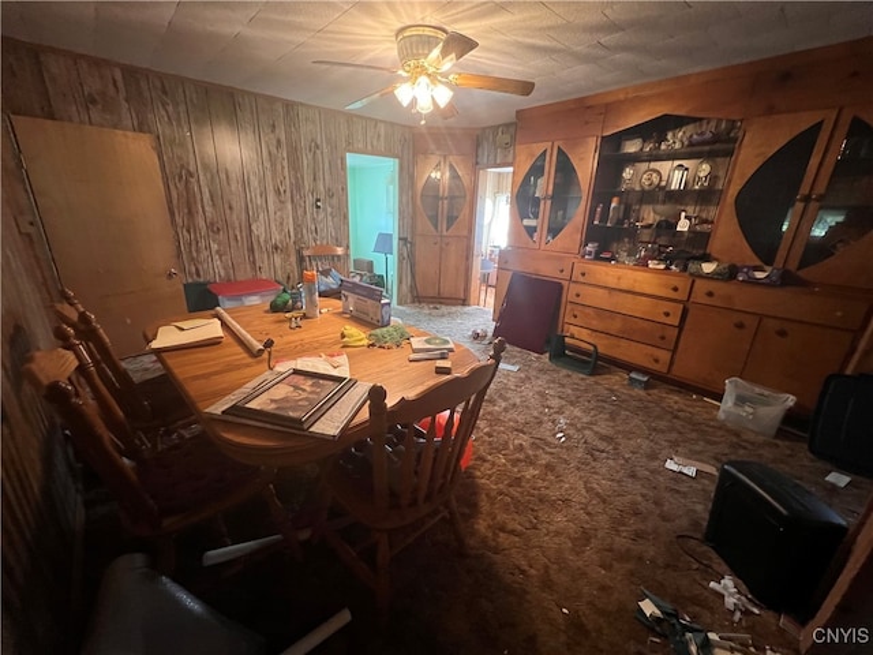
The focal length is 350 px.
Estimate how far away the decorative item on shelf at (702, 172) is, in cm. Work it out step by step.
Edge pixels: (705, 159), (701, 189)
Real size: about 24.9 cm
Apparent size = sqrt((705 - 701)^2 + (189 - 159)^2) = 30 px
Depth = focal length * real size / apparent size = 350 * 24.9 / 30 = 290.5 cm
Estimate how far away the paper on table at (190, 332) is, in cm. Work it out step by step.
Edge pixels: (148, 344), (223, 332)
Real size: about 34.5 cm
Apparent size = sqrt((223 - 148)^2 + (344 - 332)^2) = 76 px
Depth = focal length * real size / apparent size = 350 * 34.5 / 76 = 158.9 cm
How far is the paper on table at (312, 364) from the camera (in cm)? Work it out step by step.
Edge pixels: (274, 364), (350, 371)
Real size: about 29.1 cm
Apparent size = sqrt((350 - 274)^2 + (371 - 364)^2) = 76 px
Depth = focal length * real size / apparent size = 350 * 29.1 / 76 = 134.0 cm
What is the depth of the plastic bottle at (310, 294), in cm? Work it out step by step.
Edge pixels: (309, 270), (312, 318)
Real size: about 27.3 cm
Apparent size = sqrt((312 - 309)^2 + (318 - 270)^2) = 48 px
Depth = focal length * real size / apparent size = 350 * 27.3 / 48 = 199.1 cm
